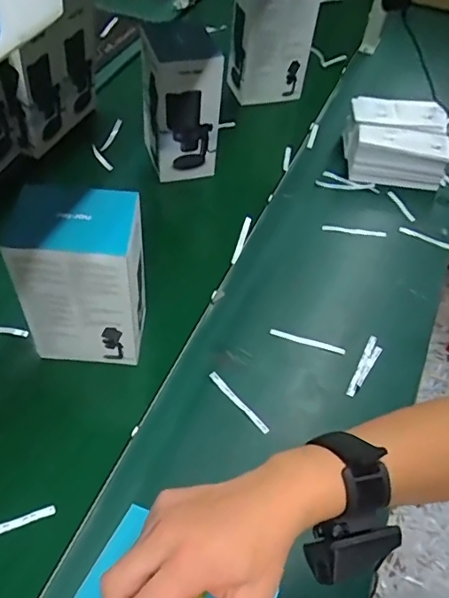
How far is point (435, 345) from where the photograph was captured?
172.1 cm

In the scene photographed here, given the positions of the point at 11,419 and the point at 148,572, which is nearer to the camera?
the point at 148,572

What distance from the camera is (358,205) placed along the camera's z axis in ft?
3.340

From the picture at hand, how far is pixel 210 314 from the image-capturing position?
32.42 inches

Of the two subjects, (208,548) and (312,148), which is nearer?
(208,548)

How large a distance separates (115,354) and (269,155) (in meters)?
0.610

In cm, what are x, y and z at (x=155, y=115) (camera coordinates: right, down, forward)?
(-12.8, -33.4, 97.5)

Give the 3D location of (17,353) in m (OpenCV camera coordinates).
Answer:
(-0.325, 0.086, 0.776)

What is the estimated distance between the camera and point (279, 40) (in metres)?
1.194

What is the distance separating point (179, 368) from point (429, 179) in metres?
0.663

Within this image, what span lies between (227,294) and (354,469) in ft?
1.774

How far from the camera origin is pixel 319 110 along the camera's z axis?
4.159 ft

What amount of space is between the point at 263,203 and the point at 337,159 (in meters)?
0.188

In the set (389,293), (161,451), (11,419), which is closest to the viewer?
(161,451)

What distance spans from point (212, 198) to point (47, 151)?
1.158 ft

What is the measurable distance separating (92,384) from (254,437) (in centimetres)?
29.1

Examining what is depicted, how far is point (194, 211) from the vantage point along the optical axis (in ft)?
3.384

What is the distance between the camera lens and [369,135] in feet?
3.429

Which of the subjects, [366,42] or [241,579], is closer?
[241,579]

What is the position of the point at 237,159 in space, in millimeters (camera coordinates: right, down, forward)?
(24, -284, 1093)

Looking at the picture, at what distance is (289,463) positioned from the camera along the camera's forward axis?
0.351 m

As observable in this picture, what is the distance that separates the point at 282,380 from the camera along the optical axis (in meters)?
0.743

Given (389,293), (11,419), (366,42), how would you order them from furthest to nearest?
(366,42) → (389,293) → (11,419)
